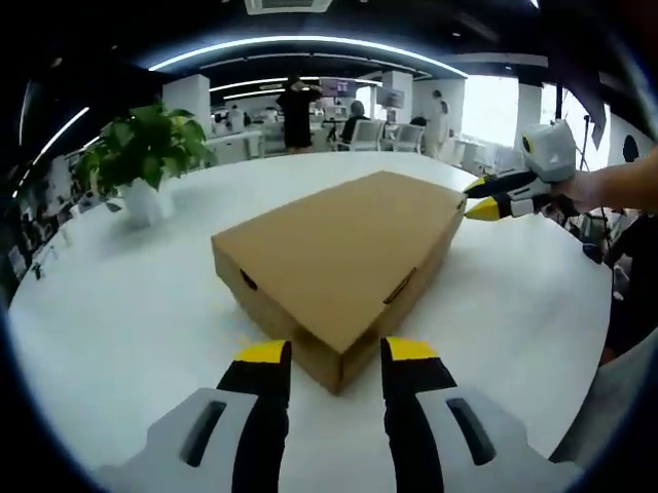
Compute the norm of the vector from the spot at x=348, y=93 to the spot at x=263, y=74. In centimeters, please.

378.5

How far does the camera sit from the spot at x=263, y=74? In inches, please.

177.7

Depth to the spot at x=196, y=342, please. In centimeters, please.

17.4

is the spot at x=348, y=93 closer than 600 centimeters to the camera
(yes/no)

yes

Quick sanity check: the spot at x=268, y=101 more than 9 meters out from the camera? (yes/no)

no

